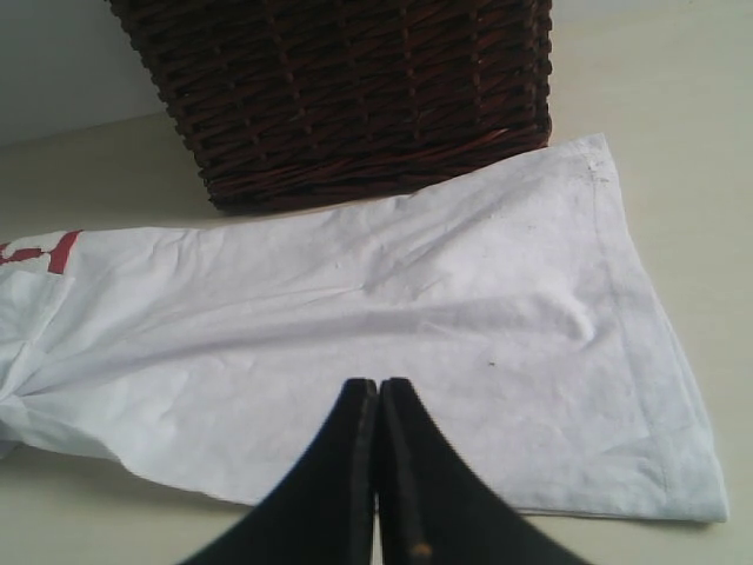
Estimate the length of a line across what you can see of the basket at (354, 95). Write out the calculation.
True span ≈ 27.8 cm
Edge pixels: (167, 107), (547, 107)
Span in pixels = 547 - 167 = 380 px
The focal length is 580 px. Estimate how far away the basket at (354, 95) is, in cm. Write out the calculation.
Distance from the camera = focal length × true span / span in pixels = 580 × 27.8 / 380 = 42.4 cm
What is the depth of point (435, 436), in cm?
9.2
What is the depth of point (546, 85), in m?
0.42
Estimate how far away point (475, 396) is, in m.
0.30
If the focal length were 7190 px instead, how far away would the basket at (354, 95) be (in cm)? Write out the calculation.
Distance from the camera = focal length × true span / span in pixels = 7190 × 27.8 / 380 = 526.0 cm
